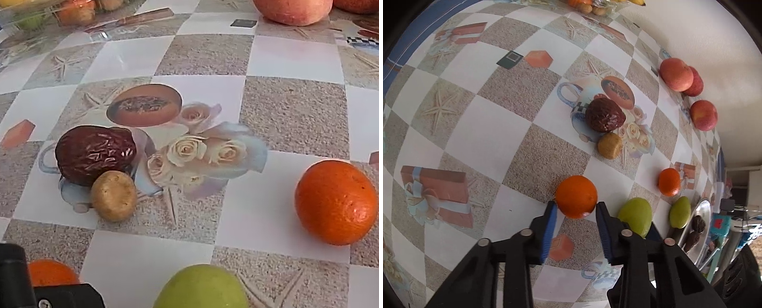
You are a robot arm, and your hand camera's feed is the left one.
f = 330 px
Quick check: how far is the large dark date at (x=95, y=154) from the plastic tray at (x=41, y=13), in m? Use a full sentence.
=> The Euclidean distance from the large dark date at (x=95, y=154) to the plastic tray at (x=41, y=13) measures 0.265 metres.
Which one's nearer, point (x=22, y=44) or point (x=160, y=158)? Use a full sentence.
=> Comparing point (x=22, y=44) and point (x=160, y=158), the smaller distance from the camera belongs to point (x=160, y=158).
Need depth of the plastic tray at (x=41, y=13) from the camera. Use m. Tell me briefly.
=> The depth of the plastic tray at (x=41, y=13) is 0.333 metres.
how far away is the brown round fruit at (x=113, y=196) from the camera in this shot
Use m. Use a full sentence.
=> The brown round fruit at (x=113, y=196) lies at roughly 0.158 metres from the camera.
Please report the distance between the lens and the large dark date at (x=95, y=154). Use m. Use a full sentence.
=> The large dark date at (x=95, y=154) sits 0.169 metres from the camera.
